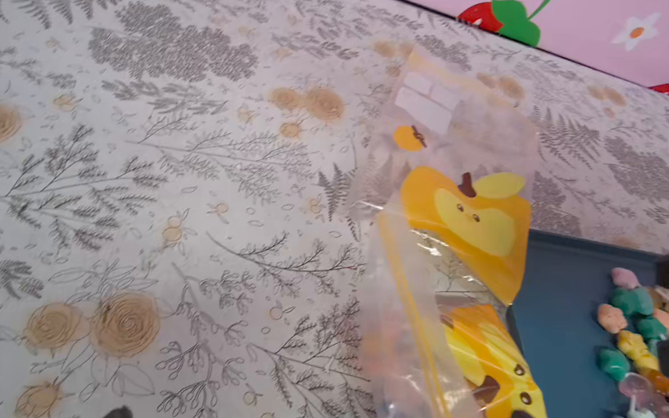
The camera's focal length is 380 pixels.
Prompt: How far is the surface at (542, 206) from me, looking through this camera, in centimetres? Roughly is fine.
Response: 41 centimetres

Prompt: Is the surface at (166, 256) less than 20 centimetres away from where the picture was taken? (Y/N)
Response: N

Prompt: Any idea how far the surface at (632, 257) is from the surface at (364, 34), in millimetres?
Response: 373 millimetres

